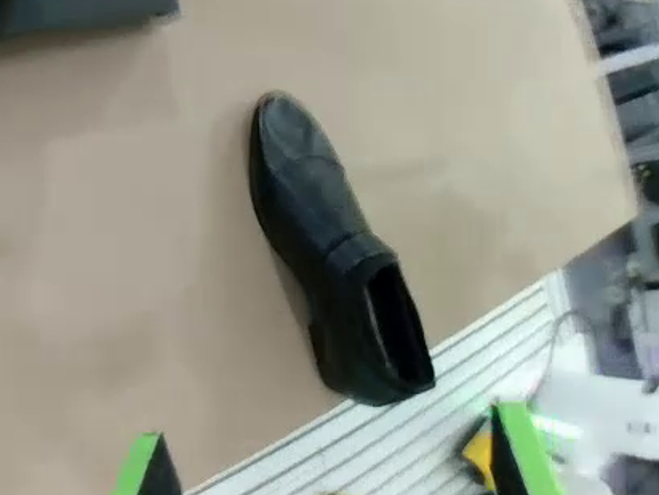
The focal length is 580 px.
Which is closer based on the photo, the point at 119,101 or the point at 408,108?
the point at 119,101

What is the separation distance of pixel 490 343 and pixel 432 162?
34.8 cm

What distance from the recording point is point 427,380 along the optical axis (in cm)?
46.3

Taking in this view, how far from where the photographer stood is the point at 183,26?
45.8cm

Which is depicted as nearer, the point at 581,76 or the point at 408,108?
the point at 408,108

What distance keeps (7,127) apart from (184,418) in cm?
26.1

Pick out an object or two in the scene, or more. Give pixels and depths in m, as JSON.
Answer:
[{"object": "loose shoe", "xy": [338, 277], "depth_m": 0.430}]

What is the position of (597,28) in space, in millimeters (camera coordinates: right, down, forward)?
(1237, -1021, 2374)

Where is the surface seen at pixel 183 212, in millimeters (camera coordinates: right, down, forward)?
(-115, -28, 450)

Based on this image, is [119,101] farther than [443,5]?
No

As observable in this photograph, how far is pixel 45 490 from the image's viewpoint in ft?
1.21

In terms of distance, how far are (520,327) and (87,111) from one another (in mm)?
709

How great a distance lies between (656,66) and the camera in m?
2.24

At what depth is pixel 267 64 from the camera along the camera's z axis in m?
0.50

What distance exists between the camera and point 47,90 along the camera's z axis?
39.3 centimetres

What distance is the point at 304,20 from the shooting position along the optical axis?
52.9 centimetres

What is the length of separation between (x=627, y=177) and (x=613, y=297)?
75.61 inches

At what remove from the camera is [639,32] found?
229.8 cm
